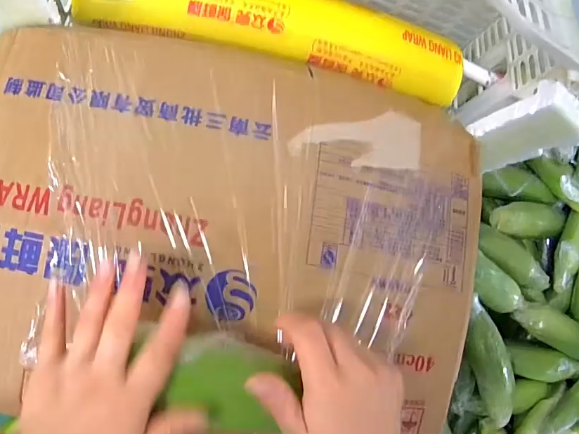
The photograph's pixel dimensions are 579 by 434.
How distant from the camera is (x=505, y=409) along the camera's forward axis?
1.879ft

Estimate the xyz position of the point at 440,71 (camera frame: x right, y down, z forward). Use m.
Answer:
(0.171, -0.158, 0.438)

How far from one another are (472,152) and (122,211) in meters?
0.351

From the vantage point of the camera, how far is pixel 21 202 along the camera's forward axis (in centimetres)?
29.1

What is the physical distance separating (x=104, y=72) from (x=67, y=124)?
5.7cm

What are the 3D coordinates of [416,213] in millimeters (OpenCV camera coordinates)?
(121, -5, 398)

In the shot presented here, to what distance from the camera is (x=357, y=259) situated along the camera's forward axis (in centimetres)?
37.0

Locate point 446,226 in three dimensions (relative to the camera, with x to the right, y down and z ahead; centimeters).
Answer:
(15.5, 0.7, 40.6)

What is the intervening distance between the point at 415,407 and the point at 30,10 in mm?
503

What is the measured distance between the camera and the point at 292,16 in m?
0.398

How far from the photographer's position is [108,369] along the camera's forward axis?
236 millimetres

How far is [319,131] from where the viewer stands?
378 millimetres

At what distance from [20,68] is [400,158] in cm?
35.2

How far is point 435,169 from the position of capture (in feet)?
1.348

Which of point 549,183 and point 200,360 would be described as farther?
point 549,183

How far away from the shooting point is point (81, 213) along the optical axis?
30.4cm

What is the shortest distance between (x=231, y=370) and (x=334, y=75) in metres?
0.283

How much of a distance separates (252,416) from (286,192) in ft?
0.590

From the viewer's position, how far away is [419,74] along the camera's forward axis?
1.433ft
